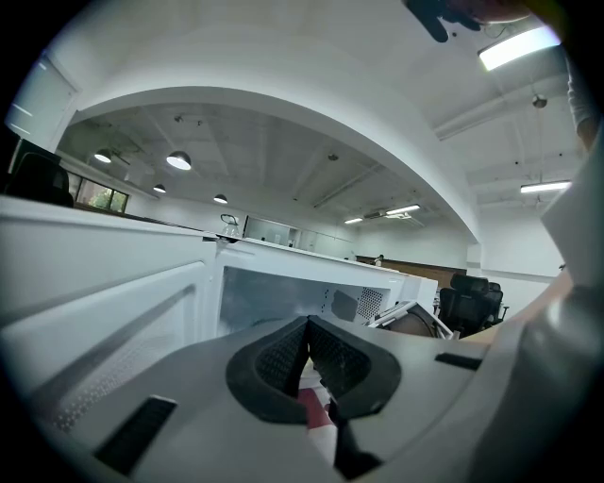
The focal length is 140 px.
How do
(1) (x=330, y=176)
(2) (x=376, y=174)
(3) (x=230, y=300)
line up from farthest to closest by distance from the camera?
1. (1) (x=330, y=176)
2. (2) (x=376, y=174)
3. (3) (x=230, y=300)

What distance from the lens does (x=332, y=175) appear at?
362.4 cm

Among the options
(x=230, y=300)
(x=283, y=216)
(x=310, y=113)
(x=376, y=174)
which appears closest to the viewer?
(x=230, y=300)

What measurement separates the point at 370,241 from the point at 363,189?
7.949ft

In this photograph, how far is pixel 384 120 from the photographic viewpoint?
122.2cm

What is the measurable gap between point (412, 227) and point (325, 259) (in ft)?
18.264

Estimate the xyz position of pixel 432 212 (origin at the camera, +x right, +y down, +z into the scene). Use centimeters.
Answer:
(403.9, -99.5, 355.2)

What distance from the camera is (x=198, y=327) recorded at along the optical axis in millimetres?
99

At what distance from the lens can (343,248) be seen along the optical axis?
228.34 inches

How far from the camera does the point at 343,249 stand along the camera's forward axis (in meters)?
5.798

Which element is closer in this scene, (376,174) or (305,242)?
(376,174)

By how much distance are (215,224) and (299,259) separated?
5.734 metres

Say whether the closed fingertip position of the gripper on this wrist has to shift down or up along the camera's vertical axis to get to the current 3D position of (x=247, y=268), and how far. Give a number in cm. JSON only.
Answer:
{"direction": "up", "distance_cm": 2.6}

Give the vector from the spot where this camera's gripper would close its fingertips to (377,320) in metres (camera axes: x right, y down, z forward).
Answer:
(0.084, 0.042, 0.045)

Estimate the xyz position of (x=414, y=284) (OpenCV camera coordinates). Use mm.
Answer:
(213, 78, 230)

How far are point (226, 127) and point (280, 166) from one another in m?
1.695

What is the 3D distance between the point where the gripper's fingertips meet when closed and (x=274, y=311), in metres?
0.354

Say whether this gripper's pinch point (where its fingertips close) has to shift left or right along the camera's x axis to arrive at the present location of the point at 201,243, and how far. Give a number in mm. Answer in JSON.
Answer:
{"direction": "left", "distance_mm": 86}

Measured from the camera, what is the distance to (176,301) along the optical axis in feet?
0.240

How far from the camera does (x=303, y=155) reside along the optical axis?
3.066 metres

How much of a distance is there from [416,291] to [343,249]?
574.4 cm

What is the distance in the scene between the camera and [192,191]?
4.371 metres

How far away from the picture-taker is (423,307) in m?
0.130

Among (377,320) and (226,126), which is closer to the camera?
(377,320)

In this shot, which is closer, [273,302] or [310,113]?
[273,302]

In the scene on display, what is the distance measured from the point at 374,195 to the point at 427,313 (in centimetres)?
453.9

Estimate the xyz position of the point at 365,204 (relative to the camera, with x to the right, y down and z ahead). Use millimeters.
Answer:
(2086, -1364, 4549)
